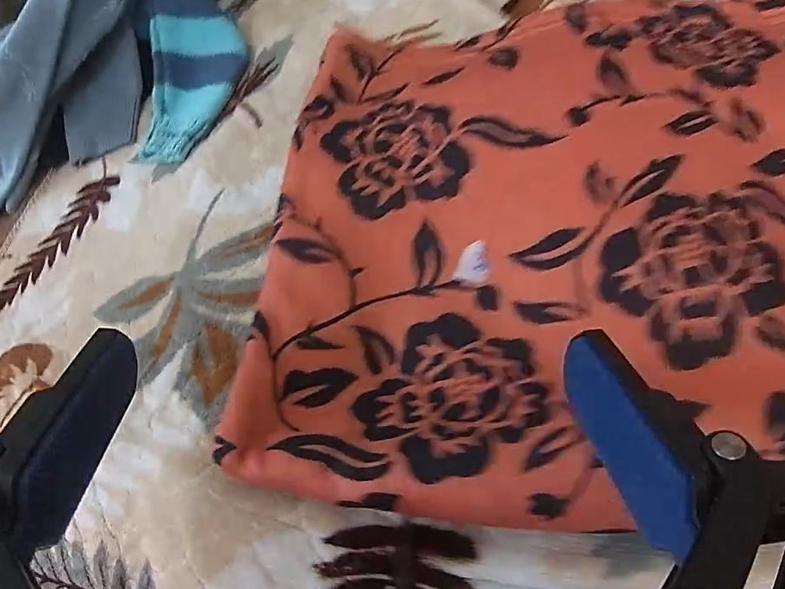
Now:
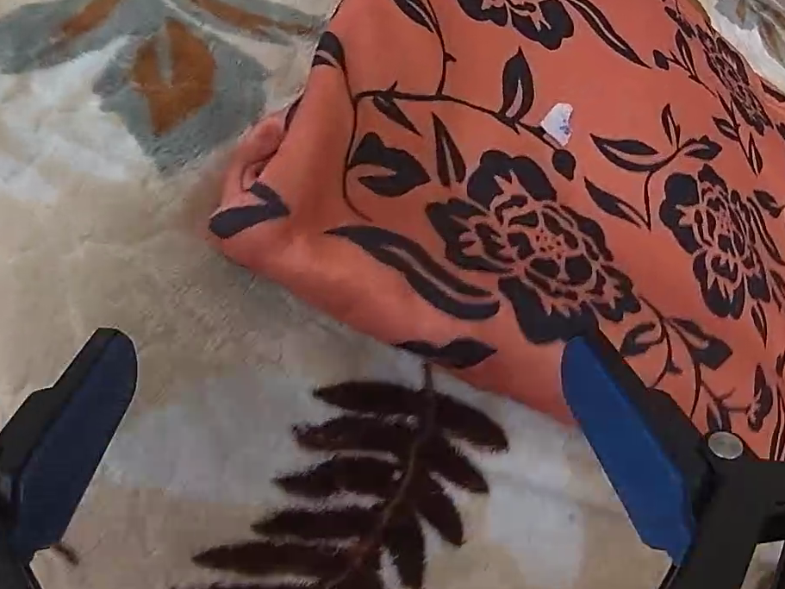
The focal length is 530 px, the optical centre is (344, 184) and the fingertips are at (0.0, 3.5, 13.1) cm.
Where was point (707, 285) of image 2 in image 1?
[672, 340]
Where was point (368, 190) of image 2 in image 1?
[303, 407]
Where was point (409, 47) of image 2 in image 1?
[314, 288]
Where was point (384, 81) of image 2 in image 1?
[301, 325]
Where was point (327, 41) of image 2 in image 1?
[256, 319]
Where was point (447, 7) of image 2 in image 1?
[346, 227]
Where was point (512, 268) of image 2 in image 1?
[416, 426]
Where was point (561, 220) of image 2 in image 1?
[481, 357]
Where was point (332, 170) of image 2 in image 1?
[262, 411]
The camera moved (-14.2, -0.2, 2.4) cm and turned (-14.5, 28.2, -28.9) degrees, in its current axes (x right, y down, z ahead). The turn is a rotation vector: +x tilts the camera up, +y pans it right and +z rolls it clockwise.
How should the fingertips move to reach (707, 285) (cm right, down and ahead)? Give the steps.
Same point in image 1: (672, 340)
Lens distortion: too large to triangulate
Estimated depth ≈ 16.9 cm
Right of the camera ≈ 14.2 cm
Down from the camera ≈ 4.0 cm
From the fingertips = (right, down, depth) − fingertips = (14.2, 4.0, 16.9) − (0.0, 3.5, 13.1) = (14.2, 0.5, 3.8) cm
If I closed now, would that point be between the fingertips? no
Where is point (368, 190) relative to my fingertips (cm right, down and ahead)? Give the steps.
Same point in image 1: (303, 407)
Lens distortion: small
Corrected for the turn = (303, 407) rotated by (14.5, -28.2, 28.9) degrees = (-64, 170)
Shift in x = -64 − 368 = -432 px
Pixels from centre = -64 − 344 = -408 px
Depth = (focal length × move right − pixels from centre × move ahead) ÷ shift = (530 × (-14.2) − (-408) × 2.4) ÷ (-432) = (-7526 − (-979.2)) ÷ (-432) = -6546.8 ÷ (-432) = 15.2 cm
Right of the camera = (x − centre x) × depth ÷ focal length = (368 − 344) × 15.2 ÷ 530 = 0.7 cm
Down from the camera = (y − centre y) × depth ÷ focal length = (190 − 184) × 15.2 ÷ 530 = 0.2 cm
From the fingertips = (right, down, depth) − fingertips = (0.7, 0.2, 15.2) − (0.0, 3.5, 13.1) = (0.7, -3.3, 2.1) cm
If I closed now, would that point be between the fingertips? no
